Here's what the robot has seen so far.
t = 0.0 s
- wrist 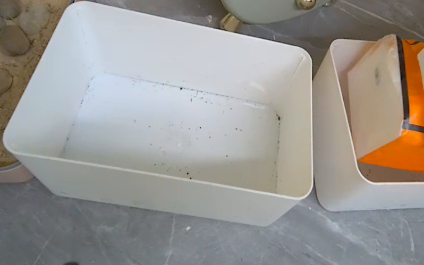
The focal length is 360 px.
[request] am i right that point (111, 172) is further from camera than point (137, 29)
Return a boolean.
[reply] False
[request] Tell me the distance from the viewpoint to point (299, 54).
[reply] 309 mm
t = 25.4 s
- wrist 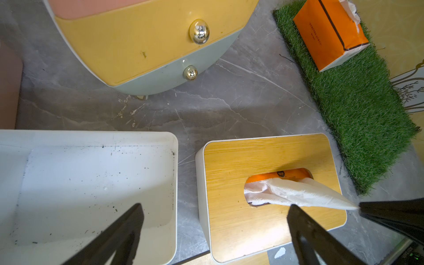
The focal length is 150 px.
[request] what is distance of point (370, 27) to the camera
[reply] 533 mm
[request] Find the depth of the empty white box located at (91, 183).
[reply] 222 mm
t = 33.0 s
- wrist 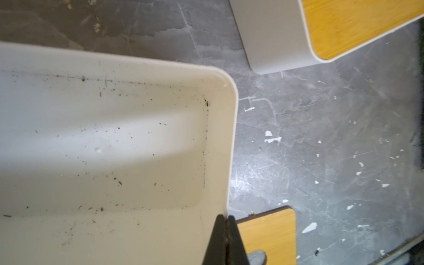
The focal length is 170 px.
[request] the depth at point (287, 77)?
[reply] 199 mm
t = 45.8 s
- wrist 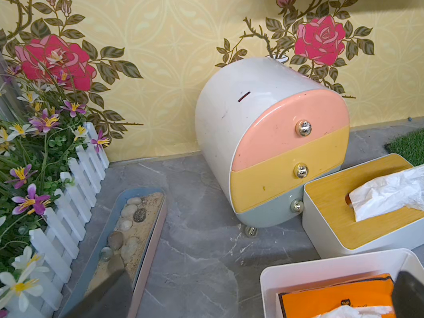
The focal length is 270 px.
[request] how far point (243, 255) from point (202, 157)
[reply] 266 mm
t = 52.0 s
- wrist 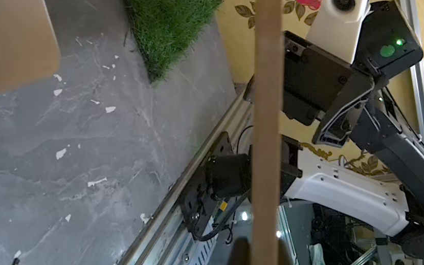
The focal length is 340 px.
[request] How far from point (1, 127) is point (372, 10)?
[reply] 368 mm
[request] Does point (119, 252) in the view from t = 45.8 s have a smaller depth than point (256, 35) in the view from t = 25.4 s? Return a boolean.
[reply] False
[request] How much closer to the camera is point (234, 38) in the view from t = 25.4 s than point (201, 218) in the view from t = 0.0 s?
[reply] 89 mm
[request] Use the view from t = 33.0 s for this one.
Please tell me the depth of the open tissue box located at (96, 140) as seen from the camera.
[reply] 163 mm
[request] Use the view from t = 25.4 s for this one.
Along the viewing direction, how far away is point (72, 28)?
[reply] 100 mm
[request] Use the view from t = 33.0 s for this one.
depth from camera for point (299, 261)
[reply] 254 mm
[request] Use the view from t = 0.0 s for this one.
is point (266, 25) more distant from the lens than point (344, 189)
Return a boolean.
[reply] True
